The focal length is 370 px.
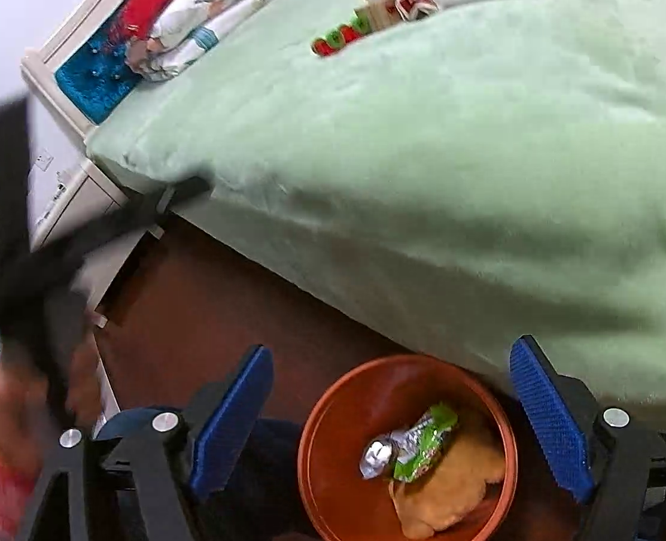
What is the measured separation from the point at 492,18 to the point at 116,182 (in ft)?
4.95

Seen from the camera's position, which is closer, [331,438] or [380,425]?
[331,438]

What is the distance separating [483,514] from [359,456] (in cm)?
18.2

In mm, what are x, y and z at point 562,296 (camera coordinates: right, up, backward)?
(108, -14, -150)

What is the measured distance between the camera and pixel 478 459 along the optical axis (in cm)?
38.4

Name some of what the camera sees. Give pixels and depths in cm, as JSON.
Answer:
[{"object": "green bed", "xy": [508, 136], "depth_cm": 15.8}, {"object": "orange bin", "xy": [329, 495], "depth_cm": 37.6}, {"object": "white nightstand", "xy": [78, 195], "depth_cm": 121.1}, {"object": "floor", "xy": [209, 303], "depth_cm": 110.0}]

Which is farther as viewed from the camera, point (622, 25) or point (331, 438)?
point (331, 438)

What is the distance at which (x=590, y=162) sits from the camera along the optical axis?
0.13 meters

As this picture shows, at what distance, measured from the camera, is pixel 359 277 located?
11.98 inches

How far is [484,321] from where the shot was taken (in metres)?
0.21

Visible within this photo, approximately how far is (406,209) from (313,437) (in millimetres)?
305

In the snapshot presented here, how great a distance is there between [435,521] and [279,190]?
418 millimetres

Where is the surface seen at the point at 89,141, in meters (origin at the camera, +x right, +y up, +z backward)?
(-1.133, 0.548, -1.326)

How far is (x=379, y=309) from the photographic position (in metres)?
0.34

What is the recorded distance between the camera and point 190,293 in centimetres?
119.5

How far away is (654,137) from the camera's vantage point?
11.8 centimetres

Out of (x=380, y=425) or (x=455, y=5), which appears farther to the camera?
(x=380, y=425)

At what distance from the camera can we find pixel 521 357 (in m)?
0.10
